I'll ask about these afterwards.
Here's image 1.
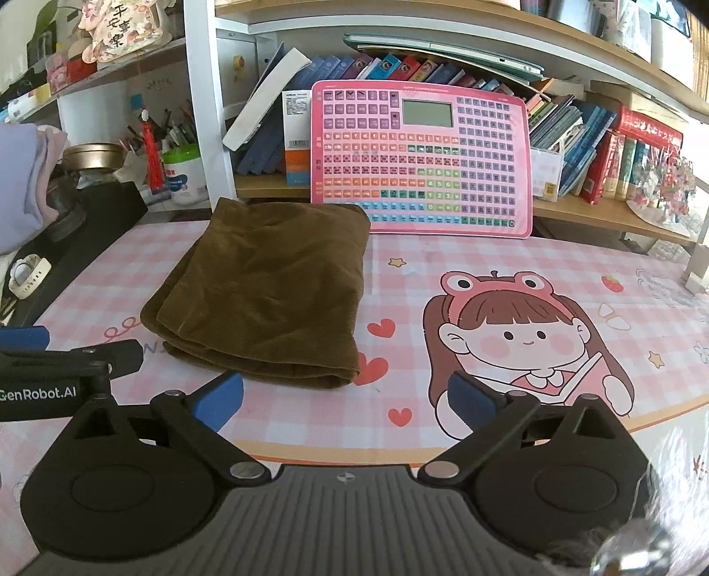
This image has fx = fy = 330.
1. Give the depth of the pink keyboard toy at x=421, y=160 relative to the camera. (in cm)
39.4 cm
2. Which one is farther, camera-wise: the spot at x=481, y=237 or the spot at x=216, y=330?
the spot at x=481, y=237
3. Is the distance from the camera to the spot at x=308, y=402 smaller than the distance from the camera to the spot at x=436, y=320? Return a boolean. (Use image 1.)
true
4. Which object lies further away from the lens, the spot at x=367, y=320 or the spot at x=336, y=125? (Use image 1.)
the spot at x=336, y=125
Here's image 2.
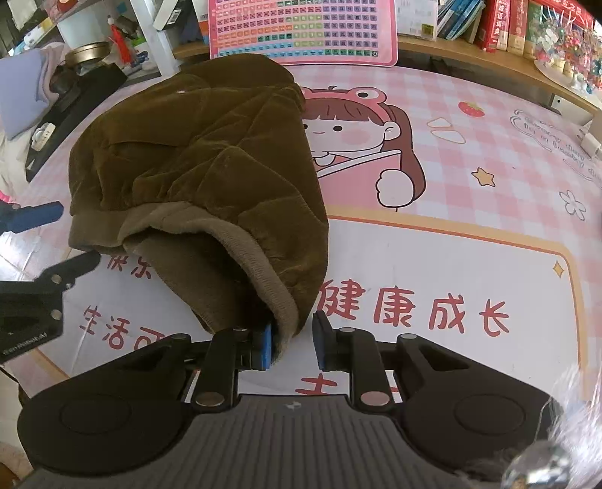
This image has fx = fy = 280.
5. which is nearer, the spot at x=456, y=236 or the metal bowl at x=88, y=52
the spot at x=456, y=236
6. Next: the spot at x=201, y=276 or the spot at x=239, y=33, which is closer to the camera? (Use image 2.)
the spot at x=201, y=276
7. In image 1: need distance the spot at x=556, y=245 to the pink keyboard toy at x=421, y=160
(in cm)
23.3 cm
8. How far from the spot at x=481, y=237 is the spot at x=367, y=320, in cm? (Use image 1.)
22.8 cm
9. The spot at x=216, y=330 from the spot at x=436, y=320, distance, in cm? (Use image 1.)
18.8 cm
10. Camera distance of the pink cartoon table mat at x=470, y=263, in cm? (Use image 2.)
17.0 cm
